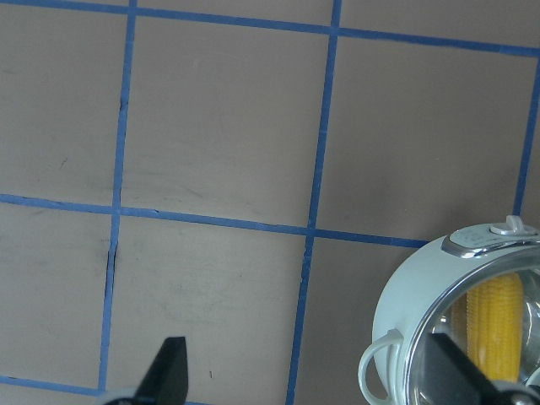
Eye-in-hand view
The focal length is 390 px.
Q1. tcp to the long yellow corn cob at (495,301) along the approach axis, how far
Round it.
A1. 0.22 m.

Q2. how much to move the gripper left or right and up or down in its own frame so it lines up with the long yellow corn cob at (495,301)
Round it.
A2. 0.21 m right / 0.06 m down.

